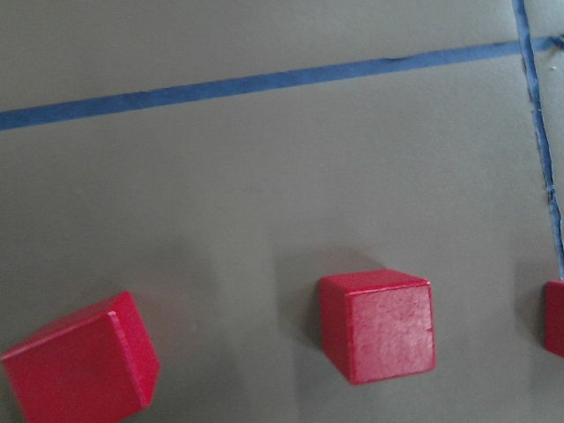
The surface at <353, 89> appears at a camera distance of 26.5 cm.
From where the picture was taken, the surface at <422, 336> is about 21.7 cm away.
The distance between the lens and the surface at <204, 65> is 24.6 cm.
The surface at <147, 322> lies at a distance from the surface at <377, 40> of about 22.8 cm.
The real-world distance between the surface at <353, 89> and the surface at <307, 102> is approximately 3.3 cm.
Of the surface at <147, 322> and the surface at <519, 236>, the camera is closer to the surface at <147, 322>.
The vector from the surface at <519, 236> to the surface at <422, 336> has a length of 12.7 cm.
